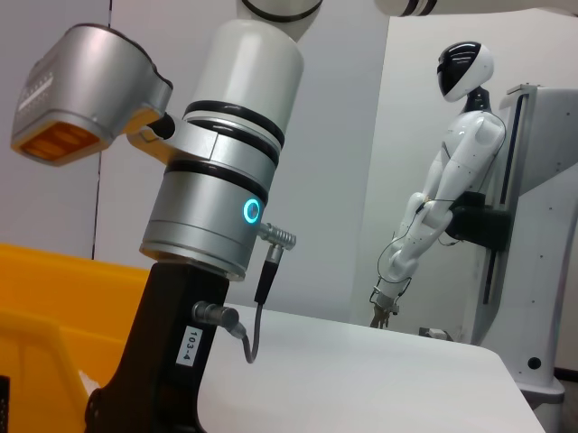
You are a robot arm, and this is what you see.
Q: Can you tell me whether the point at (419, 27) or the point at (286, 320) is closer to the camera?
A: the point at (286, 320)
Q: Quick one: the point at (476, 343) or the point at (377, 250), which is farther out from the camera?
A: the point at (377, 250)
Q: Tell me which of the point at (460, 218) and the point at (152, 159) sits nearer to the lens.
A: the point at (152, 159)
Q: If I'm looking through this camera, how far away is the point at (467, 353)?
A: ~0.72m
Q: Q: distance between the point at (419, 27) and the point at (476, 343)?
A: ~1.43m
